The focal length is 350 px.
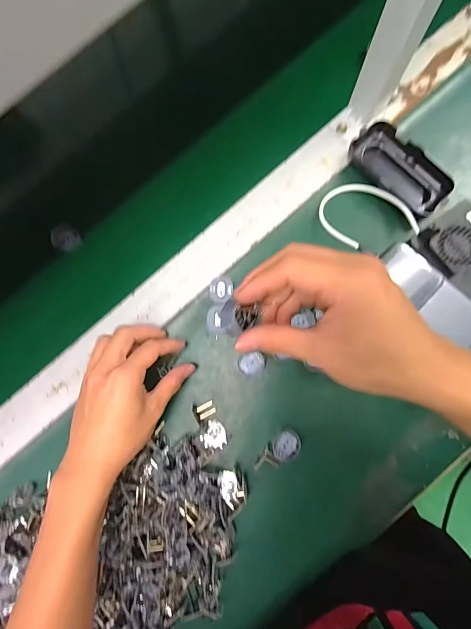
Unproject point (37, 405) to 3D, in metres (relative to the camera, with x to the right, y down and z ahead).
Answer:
(-0.211, 0.097, 0.379)

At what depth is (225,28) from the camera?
802mm

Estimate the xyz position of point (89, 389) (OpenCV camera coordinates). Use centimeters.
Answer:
(-12.4, 6.4, 30.3)

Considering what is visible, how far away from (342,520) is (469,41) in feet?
1.74

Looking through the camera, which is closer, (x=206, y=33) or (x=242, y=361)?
(x=242, y=361)

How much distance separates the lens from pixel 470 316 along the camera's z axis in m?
0.31

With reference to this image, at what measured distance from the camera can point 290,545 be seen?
1.148 ft

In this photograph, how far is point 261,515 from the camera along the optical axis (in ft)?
1.17

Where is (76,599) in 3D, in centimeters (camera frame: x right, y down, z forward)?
(-12.0, 21.4, 26.7)

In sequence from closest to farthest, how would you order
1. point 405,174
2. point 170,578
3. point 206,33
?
point 170,578 → point 405,174 → point 206,33

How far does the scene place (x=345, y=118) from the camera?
396 millimetres

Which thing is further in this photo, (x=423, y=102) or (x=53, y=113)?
(x=53, y=113)

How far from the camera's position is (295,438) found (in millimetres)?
357

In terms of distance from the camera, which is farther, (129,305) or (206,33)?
(206,33)

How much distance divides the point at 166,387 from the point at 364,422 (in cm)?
19.8

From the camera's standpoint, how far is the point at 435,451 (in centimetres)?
34.6

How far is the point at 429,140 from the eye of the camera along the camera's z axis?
0.38 metres

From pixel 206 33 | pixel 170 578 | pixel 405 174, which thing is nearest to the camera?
pixel 170 578

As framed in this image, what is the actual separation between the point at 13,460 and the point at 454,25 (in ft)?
2.22

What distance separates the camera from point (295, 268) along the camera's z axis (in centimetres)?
20.1

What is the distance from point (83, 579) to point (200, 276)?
28.1 cm

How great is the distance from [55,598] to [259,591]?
19.0cm

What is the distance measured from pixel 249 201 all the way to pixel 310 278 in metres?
0.22
